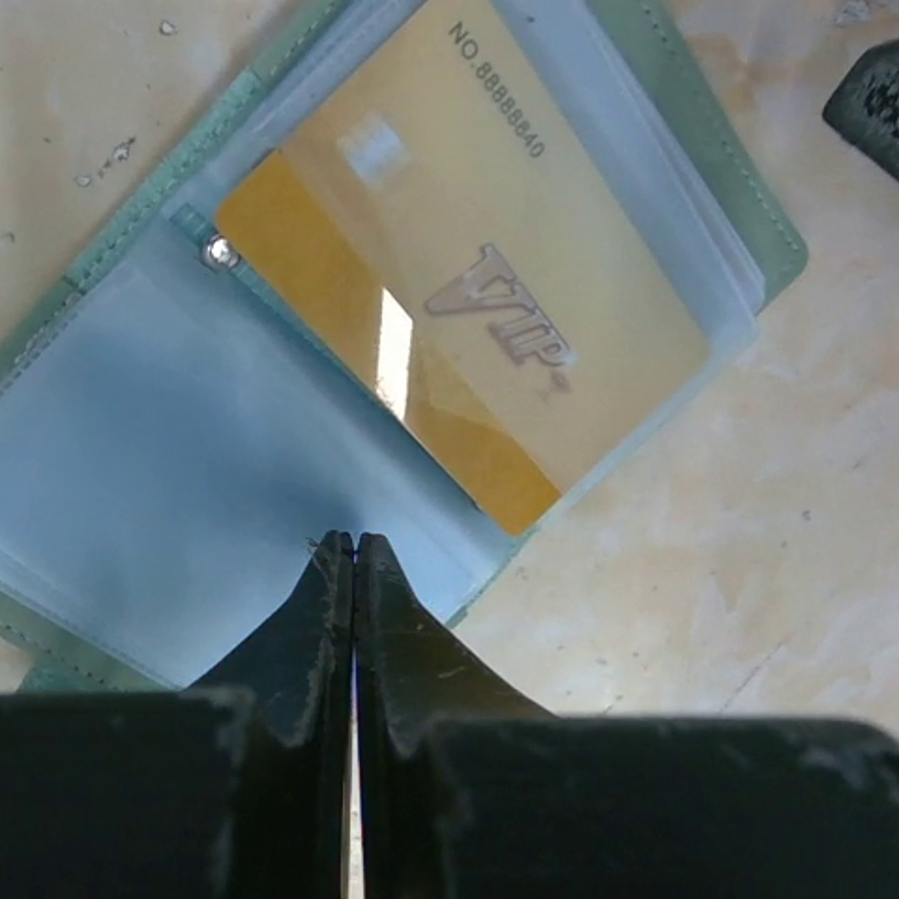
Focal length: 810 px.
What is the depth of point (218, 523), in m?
0.15
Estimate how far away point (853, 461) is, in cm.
19.6
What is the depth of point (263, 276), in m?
0.13
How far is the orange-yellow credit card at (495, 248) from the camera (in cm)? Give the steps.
Real size ≈ 5.5 cm
Edges: (359, 379), (588, 160)
Size in the image = √((588 - 359)² + (379 - 160)²) = 317 px
Distance = focal length · real size / size in the image = 810 · 5.5 / 317 = 14.1 cm
